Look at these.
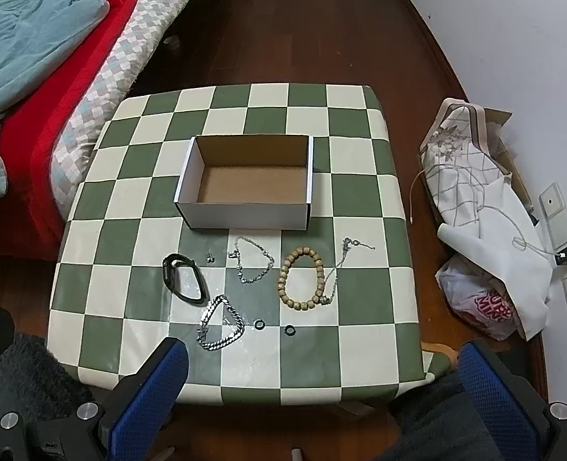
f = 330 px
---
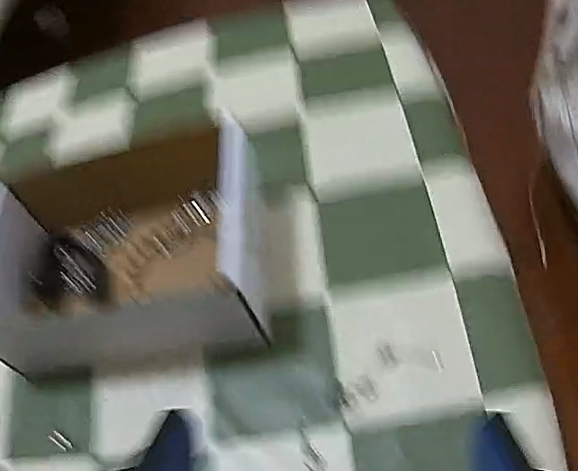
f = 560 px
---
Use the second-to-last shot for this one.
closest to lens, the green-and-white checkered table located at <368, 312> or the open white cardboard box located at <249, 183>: green-and-white checkered table
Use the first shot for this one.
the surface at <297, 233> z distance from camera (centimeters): 47
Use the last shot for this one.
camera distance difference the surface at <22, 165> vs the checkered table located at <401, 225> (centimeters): 12
